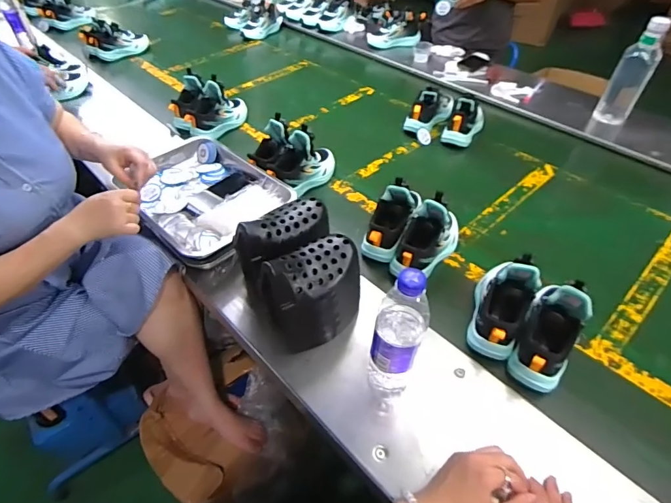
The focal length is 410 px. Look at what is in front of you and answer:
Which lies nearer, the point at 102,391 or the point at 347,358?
the point at 347,358

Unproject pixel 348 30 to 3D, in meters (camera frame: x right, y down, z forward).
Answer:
(0.048, -0.880, 1.635)

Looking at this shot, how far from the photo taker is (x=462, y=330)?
28.14 inches

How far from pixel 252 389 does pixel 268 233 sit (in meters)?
0.662

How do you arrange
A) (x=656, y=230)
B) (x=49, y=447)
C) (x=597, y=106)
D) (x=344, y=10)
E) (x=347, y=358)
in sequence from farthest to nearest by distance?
(x=344, y=10), (x=597, y=106), (x=49, y=447), (x=656, y=230), (x=347, y=358)

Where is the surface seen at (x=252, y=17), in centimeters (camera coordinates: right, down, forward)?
(-34.2, -95.6, 165.5)

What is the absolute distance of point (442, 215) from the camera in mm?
732

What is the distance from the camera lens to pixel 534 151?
1.271 m

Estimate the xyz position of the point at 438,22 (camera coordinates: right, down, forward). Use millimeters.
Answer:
(427, -962, 1748)

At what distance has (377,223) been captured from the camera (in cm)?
79.4

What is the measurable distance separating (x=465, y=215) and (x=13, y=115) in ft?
2.856

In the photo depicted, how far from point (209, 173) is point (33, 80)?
0.353 metres

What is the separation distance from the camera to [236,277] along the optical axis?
0.733m

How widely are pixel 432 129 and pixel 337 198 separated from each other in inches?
15.65

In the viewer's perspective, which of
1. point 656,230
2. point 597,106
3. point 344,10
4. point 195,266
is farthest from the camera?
point 344,10

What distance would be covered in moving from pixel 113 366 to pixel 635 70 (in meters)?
1.414

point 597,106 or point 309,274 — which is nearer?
point 309,274

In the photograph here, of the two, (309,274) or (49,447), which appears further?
(49,447)

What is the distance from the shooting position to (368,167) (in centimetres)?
102.6

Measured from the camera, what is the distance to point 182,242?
726 millimetres

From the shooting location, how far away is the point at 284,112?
48.29 inches

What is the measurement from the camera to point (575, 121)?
1.213m

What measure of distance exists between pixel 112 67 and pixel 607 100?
168.0cm
